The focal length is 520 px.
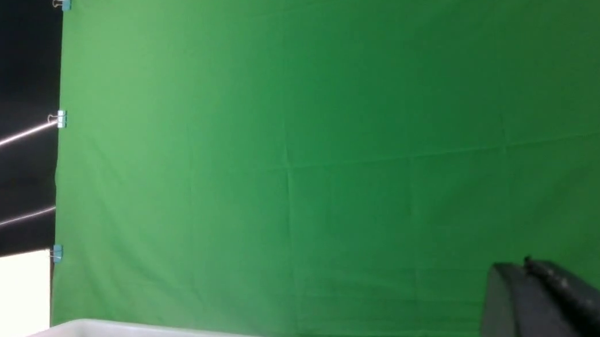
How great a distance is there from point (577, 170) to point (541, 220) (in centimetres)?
7.9

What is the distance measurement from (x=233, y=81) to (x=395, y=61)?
0.273 m

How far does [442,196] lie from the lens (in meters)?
0.714

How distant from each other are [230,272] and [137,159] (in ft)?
0.884

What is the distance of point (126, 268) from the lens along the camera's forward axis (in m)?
0.938

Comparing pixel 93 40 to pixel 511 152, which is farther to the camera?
pixel 93 40

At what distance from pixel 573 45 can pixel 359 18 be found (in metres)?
0.298

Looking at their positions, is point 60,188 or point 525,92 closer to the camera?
point 525,92

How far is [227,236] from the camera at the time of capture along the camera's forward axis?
855 mm

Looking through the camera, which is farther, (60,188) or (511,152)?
(60,188)

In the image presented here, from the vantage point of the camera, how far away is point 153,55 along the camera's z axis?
36.91 inches

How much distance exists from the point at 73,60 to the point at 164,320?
1.694ft

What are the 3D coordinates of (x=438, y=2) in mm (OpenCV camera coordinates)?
(196, -235, 726)

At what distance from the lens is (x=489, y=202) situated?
2.260ft

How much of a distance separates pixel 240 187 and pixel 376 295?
0.905ft

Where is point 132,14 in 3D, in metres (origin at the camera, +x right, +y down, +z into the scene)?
(-0.301, -0.278, 0.964)

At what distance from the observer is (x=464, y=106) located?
2.316ft

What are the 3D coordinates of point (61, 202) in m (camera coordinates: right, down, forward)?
(-0.446, 0.064, 1.013)

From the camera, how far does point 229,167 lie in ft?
2.816

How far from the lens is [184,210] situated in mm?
891

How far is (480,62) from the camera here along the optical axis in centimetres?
69.9
